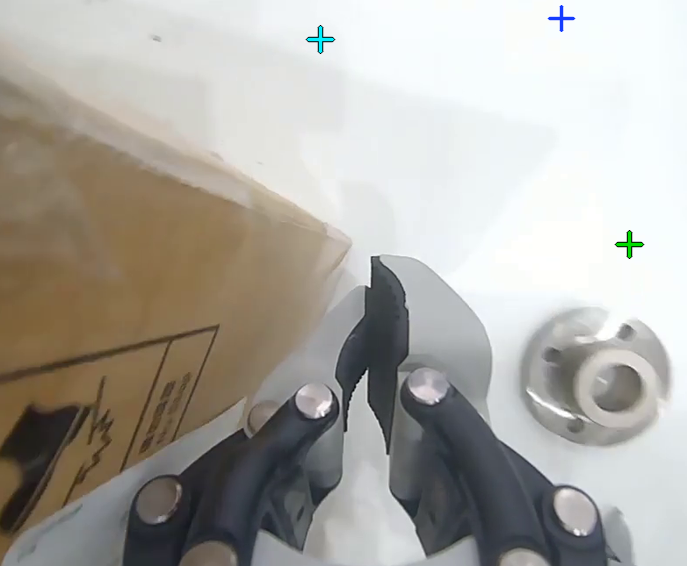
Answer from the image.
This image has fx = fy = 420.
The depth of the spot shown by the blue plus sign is 0.16m.
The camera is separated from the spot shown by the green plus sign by 0.16m.
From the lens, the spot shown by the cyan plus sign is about 0.18m away.
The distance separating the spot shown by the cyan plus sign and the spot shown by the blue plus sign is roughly 0.10m.
